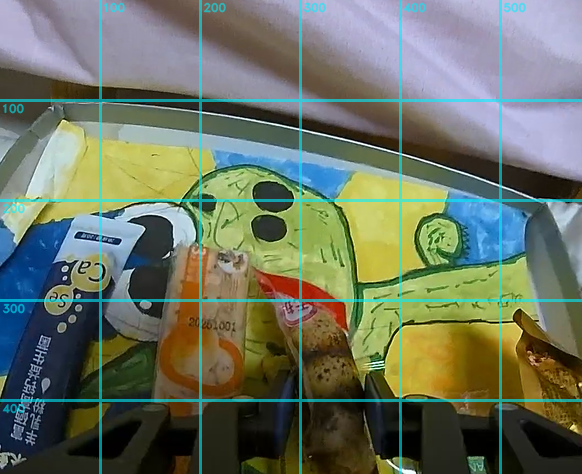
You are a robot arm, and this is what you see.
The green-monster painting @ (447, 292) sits 226 millimetres from the camera.
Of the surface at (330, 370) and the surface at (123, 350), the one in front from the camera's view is the surface at (330, 370).
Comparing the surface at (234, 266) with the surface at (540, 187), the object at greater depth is the surface at (540, 187).
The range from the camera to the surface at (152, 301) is 194 millimetres.
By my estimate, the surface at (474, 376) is 194 millimetres from the camera.
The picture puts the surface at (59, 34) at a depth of 193 millimetres.
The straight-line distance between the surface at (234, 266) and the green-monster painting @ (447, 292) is 127 millimetres.
